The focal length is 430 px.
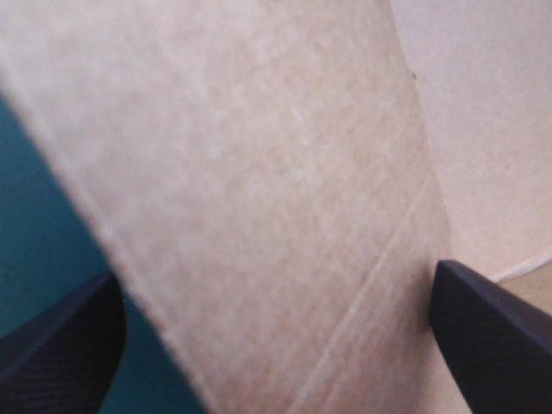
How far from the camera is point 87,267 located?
17.0cm

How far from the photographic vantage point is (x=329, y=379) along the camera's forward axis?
85 millimetres

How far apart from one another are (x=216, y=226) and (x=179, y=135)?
0.01 m

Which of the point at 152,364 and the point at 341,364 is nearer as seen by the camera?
the point at 341,364

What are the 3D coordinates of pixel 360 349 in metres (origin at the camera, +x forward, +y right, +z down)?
(0.095, 0.020, 0.036)

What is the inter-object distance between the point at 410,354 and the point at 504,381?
28 mm

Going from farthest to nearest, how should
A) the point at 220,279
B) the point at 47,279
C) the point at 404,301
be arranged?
the point at 47,279 > the point at 404,301 > the point at 220,279

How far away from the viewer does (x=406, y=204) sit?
125mm

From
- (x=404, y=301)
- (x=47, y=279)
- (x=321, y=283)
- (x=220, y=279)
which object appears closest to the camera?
(x=220, y=279)

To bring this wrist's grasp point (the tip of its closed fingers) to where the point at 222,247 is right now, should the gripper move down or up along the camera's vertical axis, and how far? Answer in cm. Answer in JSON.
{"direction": "up", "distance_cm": 2.2}

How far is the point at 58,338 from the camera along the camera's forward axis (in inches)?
3.42

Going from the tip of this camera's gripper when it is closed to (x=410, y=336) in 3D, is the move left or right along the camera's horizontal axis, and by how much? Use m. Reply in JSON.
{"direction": "right", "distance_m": 0.035}

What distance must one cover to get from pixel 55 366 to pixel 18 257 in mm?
96

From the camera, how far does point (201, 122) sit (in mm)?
66

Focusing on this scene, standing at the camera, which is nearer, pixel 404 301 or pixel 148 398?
pixel 404 301

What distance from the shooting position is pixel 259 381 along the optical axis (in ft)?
0.23

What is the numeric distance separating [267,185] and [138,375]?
14.2 cm

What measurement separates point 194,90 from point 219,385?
45mm

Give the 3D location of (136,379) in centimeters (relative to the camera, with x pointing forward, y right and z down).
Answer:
(18.1, -5.7, 8.2)

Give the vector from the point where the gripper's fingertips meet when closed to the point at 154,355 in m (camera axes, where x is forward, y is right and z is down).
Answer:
(0.060, -0.051, 0.040)

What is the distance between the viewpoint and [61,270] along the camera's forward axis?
168 mm

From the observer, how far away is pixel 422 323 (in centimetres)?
12.0

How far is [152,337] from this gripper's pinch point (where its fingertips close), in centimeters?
8.5

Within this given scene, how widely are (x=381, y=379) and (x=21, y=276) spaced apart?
13.9 centimetres

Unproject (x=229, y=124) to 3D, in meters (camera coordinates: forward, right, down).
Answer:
(0.071, -0.007, -0.010)

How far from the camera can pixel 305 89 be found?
0.297 feet

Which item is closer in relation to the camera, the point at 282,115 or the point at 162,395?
the point at 282,115
